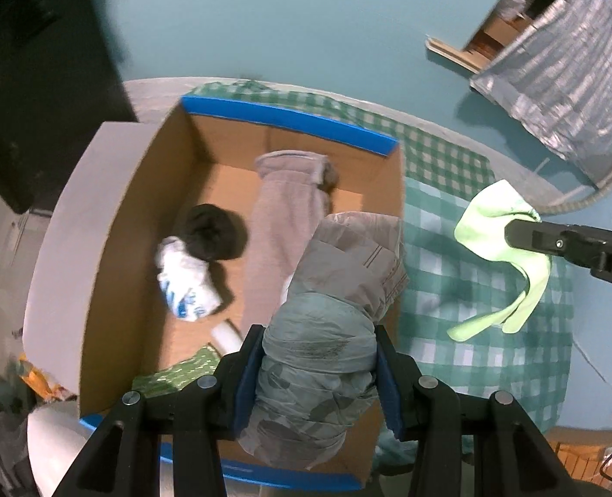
The surface at (97, 187) and the tablecloth at (482, 282): which is further from the camera?

The tablecloth at (482, 282).

is the camera less than 50 cm away from the surface at (130, 342)
True or false?

True.

Is the surface at (213, 160) further back in the scene than the surface at (268, 237)? True or false?

True.

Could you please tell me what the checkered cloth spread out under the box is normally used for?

covering a table

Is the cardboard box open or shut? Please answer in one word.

open

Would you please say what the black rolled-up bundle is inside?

the cardboard box

What's the 3D distance the tablecloth at (482, 282) to the surface at (247, 234) (centimeters)?

33.3 cm.

